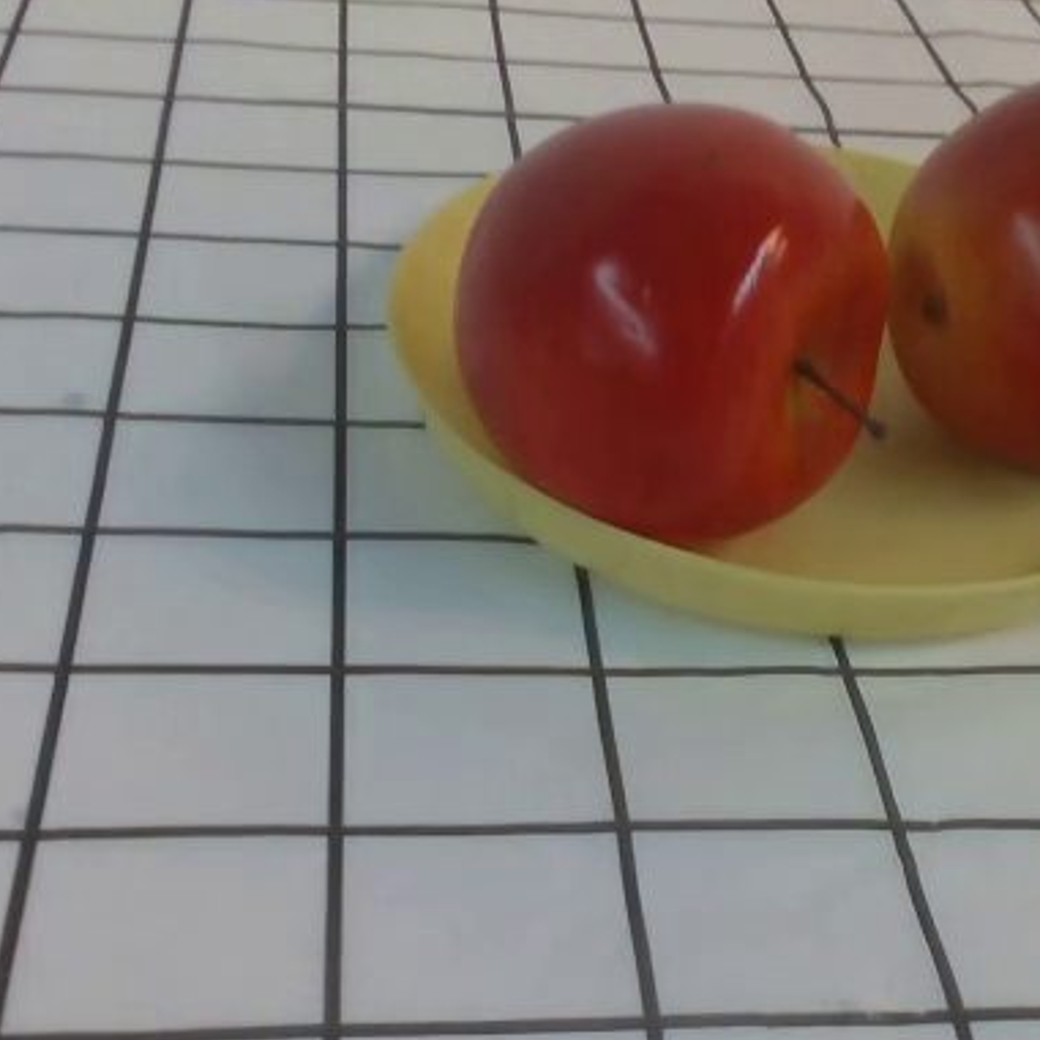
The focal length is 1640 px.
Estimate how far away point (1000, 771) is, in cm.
30.0
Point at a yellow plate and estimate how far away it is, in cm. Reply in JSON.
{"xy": [929, 539], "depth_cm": 34.7}
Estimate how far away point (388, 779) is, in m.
0.285
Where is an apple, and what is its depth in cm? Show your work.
Position in the image: (675, 255)
Edges: (602, 519), (738, 109)
Apparent size = sqrt((738 - 602)^2 + (519 - 109)^2) = 432 px
Real size: about 7.9 cm
Distance from the camera = focal length * real size / apparent size = 1640 * 7.9 / 432 = 30.0 cm
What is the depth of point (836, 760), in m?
0.299
